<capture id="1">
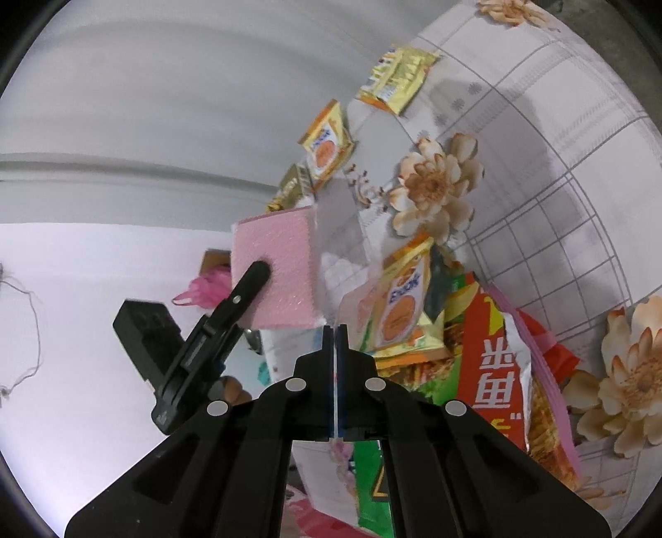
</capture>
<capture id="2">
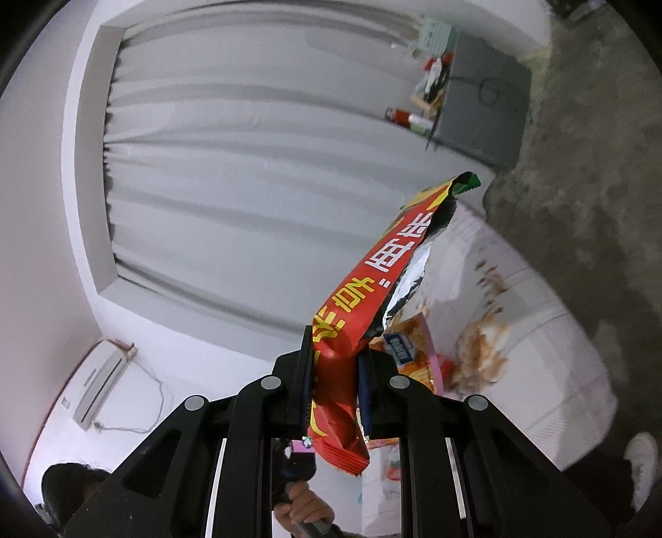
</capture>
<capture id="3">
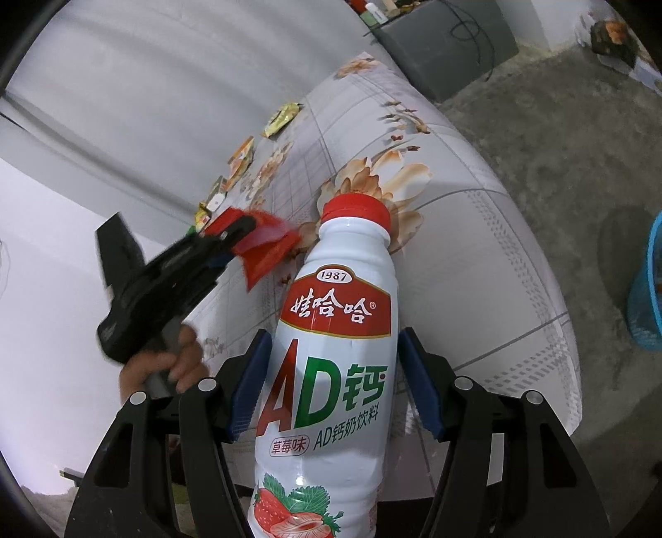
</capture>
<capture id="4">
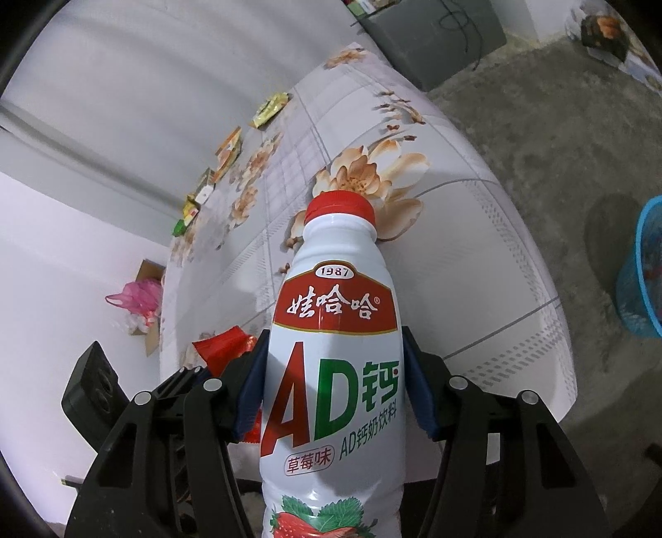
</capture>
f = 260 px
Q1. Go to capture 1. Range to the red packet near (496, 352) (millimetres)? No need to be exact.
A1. 112 mm

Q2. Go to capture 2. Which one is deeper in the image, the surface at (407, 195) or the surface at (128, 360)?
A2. The surface at (128, 360)

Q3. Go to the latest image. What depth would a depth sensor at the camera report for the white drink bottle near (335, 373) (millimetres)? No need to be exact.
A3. 85 mm

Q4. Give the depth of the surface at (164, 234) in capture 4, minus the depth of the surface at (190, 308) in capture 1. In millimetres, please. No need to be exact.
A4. -230 mm

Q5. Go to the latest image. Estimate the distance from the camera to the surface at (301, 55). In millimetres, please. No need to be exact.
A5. 705 mm

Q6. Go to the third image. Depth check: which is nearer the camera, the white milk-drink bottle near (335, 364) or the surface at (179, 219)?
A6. The white milk-drink bottle near (335, 364)

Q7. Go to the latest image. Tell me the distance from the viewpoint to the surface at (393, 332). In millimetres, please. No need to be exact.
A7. 100 mm

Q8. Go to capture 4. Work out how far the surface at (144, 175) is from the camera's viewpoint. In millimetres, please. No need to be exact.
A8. 930 mm

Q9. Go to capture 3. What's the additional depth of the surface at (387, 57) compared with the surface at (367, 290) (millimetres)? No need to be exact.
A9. 639 mm

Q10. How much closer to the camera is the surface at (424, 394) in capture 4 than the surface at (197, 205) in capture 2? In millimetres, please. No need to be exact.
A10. 1141 mm

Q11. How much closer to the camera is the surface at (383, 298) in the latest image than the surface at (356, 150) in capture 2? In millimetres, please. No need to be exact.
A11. 927 mm

